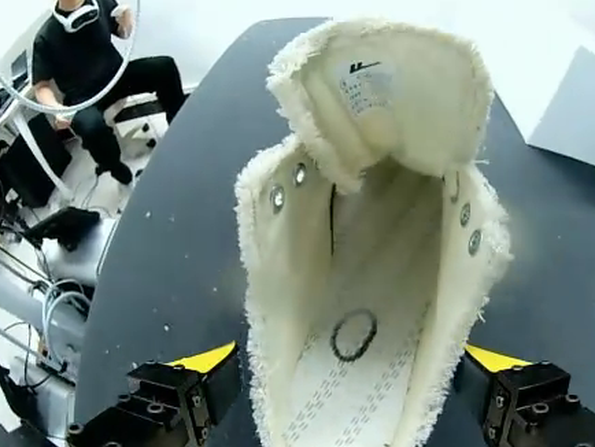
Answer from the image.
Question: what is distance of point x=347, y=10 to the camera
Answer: Approx. 1067 millimetres.

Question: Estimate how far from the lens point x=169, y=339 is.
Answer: Approx. 168 millimetres.

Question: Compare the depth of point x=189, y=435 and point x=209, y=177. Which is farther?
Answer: Point x=209, y=177.

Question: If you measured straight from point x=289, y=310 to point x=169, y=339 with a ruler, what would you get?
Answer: Approx. 99 millimetres.

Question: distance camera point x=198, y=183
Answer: Approx. 242 millimetres.

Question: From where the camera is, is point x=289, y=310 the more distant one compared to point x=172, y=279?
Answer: No.

